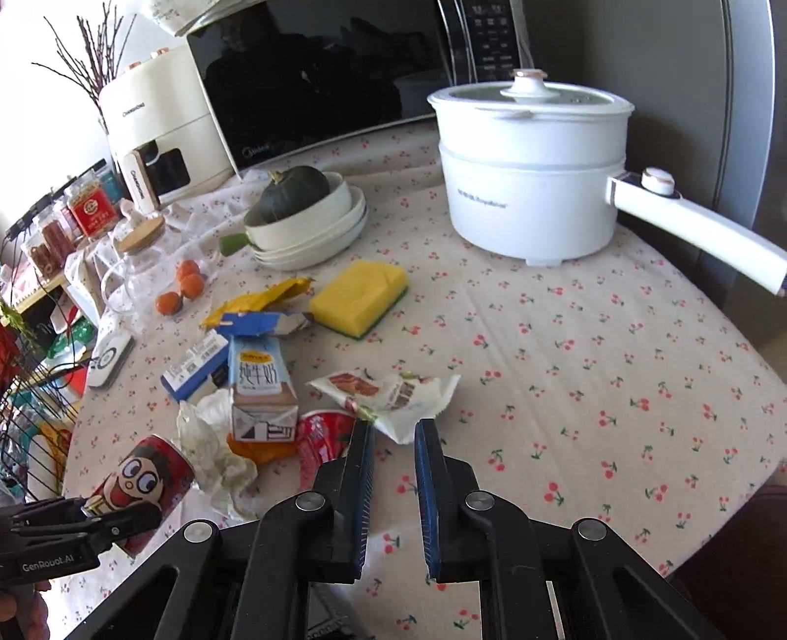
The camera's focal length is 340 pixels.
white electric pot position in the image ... 531,168
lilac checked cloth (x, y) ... no lilac checked cloth in view
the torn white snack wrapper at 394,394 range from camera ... 9.6 inches
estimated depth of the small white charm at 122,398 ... not in the image
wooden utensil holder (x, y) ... not visible
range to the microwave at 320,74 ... 15.2 inches
